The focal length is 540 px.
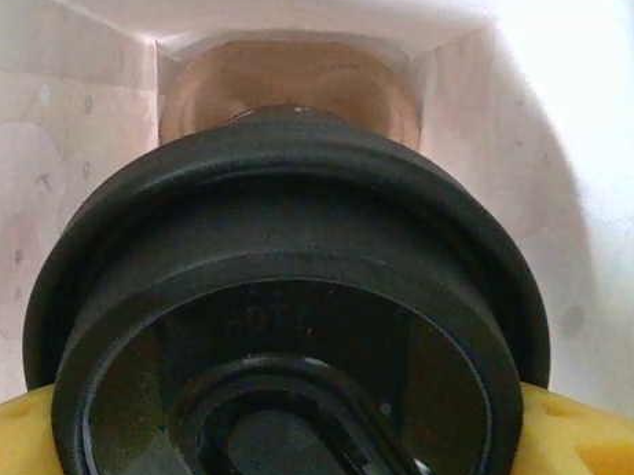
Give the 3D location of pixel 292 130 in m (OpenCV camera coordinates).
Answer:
(-0.004, -0.015, 0.075)

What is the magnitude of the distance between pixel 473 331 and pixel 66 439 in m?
0.057

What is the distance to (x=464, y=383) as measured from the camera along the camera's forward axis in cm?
7.5

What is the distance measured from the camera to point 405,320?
0.071m

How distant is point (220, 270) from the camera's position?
0.213 feet

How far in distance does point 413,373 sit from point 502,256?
0.023m

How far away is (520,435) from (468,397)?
1.4 cm

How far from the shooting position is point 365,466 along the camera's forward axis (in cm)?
7.9

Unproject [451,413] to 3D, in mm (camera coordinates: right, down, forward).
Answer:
(18, 24, 77)

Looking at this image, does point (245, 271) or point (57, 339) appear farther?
point (57, 339)

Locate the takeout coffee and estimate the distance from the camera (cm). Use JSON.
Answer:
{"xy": [283, 289], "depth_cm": 6.9}

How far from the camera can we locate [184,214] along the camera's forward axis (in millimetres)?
74

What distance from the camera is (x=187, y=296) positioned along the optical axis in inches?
2.60

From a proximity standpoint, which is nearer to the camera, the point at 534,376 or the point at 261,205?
the point at 261,205

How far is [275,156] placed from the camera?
73 mm

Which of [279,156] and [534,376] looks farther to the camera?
[534,376]

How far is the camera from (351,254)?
0.066 meters
